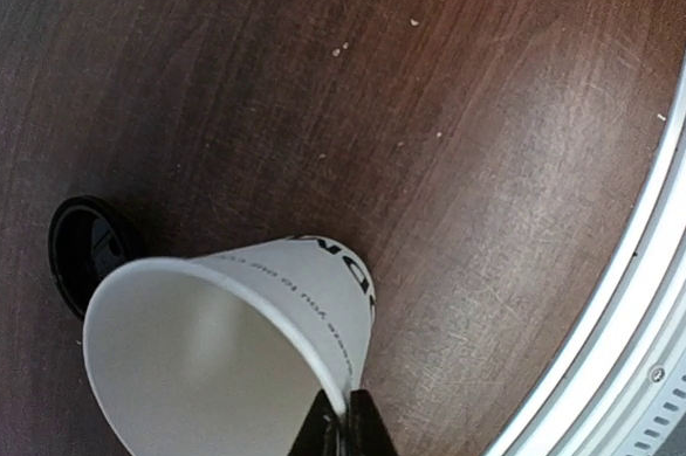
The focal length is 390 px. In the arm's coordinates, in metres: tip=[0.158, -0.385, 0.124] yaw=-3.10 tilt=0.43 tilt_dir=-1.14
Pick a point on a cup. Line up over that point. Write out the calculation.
Cup: at (211, 351)
Spot straight below the gripper: (380, 295)
Gap right in the picture ≈ -0.060 m
Gap up in the picture ≈ -0.008 m
Picture right, in the arm's axes = (cos(yaw), sin(yaw)) = (cos(-3.10), sin(-3.10)) = (-0.999, -0.042)
Picture up, in the arm's axes = (-sin(yaw), cos(yaw)) = (0.042, -0.999)
Move = gap right · picture right + gap up · picture up = -0.060 · (-0.999, -0.042) + (-0.008) · (0.042, -0.999) = (0.060, 0.011) m
New position = tip + move = (0.158, -0.385) + (0.060, 0.011) = (0.218, -0.374) m
Length of the move = √(0.060² + 0.011²) = 0.061 m
Lined up to begin with (within 0.02 m)? 0.061 ≥ 0.02, so no
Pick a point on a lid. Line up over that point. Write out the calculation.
Lid: at (94, 240)
Spot straight below the gripper: (380, 295)
Gap right in the picture ≈ -0.191 m
Gap up in the picture ≈ 0.021 m
Picture right, in the arm's axes = (cos(yaw), sin(yaw)) = (cos(-3.10), sin(-3.10)) = (-0.999, -0.042)
Picture up, in the arm's axes = (-sin(yaw), cos(yaw)) = (0.042, -0.999)
Move = gap right · picture right + gap up · picture up = -0.191 · (-0.999, -0.042) + 0.021 · (0.042, -0.999) = (0.192, -0.013) m
New position = tip + move = (0.158, -0.385) + (0.192, -0.013) = (0.350, -0.398) m
Length of the move = √(0.192² + (-0.013)²) = 0.192 m
Lined up to begin with (within 0.02 m)? 0.192 ≥ 0.02, so no
